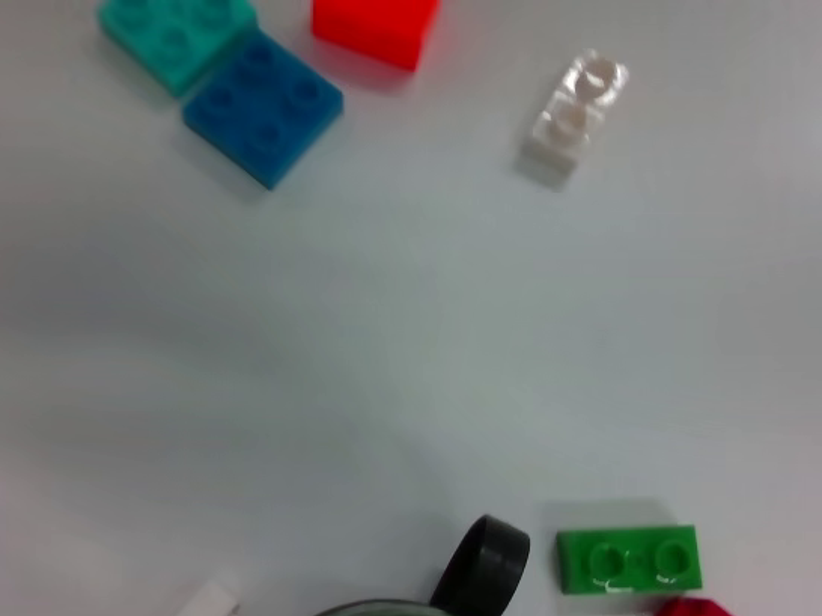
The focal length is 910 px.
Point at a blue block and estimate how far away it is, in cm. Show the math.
Location: (265, 106)
Edge pixels: (224, 152), (304, 63)
Span in pixels = sqrt((304 - 224)^2 + (152 - 63)^2) = 120 px
True span: about 3.3 cm
Distance = focal length * true span / span in pixels = 910 * 3.3 / 120 = 25.0 cm
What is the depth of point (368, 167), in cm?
25.4
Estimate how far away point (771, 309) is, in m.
0.248
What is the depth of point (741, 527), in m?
0.234
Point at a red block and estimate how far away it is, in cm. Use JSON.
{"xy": [386, 30], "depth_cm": 24.9}
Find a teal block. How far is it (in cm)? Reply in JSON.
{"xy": [175, 38], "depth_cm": 25.1}
